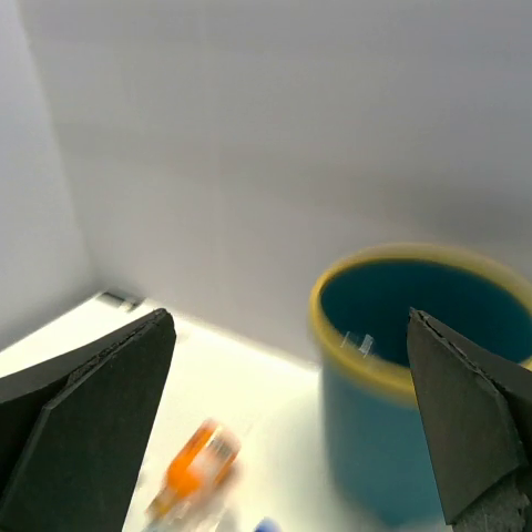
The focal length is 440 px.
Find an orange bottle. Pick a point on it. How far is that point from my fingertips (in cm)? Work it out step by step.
Where the fingertips would meet: pixel (290, 321), depth ~ 14.9 cm
Orange bottle: pixel (201, 466), depth ~ 53.6 cm
Forward = object depth - fingertip depth = 53.6 - 14.9 = 38.7 cm
Right of the fingertips ~ -12.7 cm
Down from the fingertips ~ 22.4 cm
Total distance = sqrt(forward**2 + right**2 + down**2) = sqrt(38.7**2 + (-12.7)**2 + 22.4**2) = 46.5 cm
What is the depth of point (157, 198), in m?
0.78
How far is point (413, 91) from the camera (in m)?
0.49
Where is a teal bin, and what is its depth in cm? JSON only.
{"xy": [364, 298], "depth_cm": 56.9}
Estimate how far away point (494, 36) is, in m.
0.43
